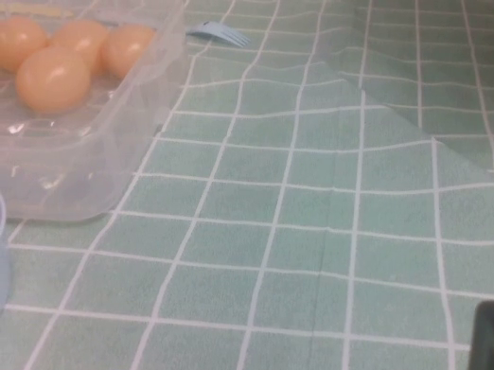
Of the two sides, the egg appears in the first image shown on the left.
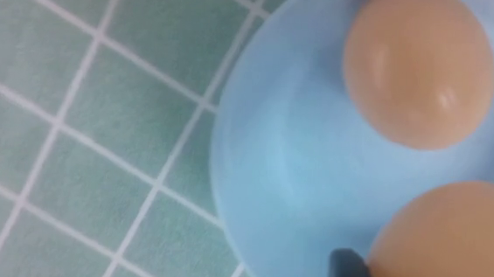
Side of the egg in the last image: right.
